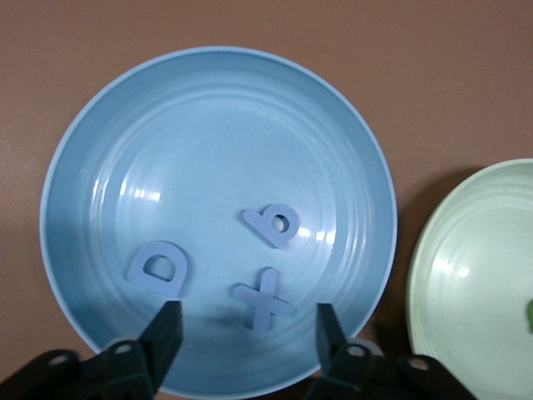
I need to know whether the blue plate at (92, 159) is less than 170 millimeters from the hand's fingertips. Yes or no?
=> yes
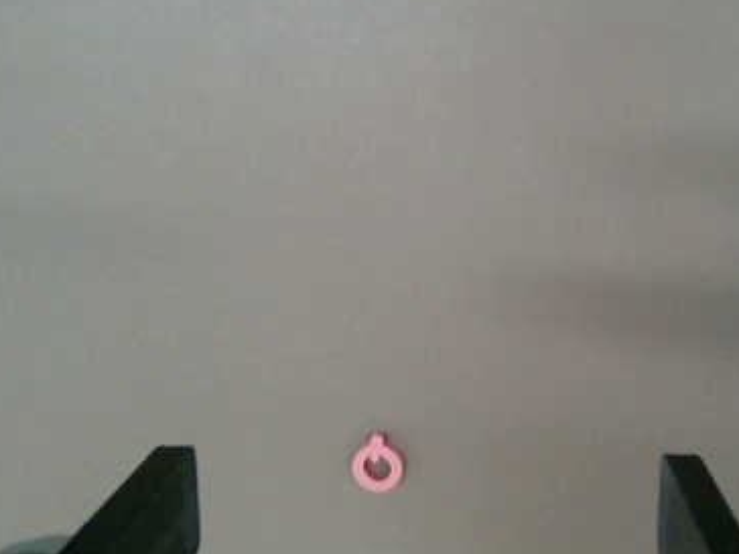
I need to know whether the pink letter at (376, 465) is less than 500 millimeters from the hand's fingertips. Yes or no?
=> yes
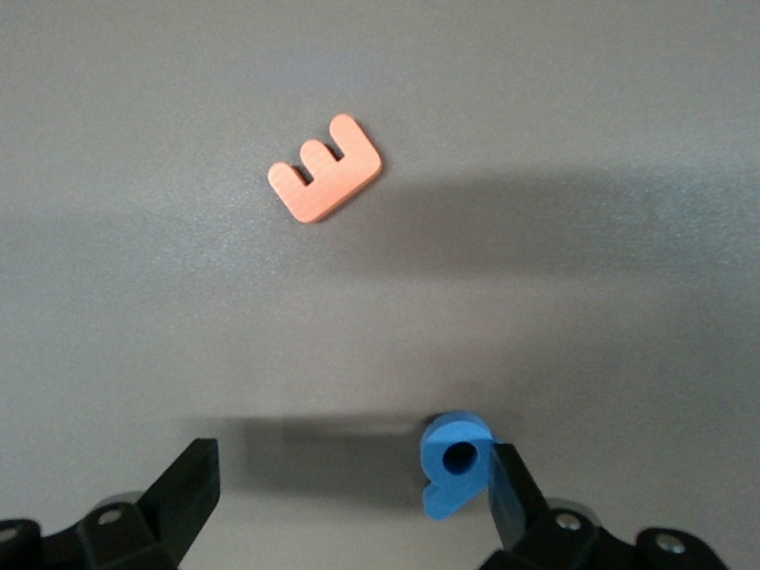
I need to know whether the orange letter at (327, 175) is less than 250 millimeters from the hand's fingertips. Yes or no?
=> yes
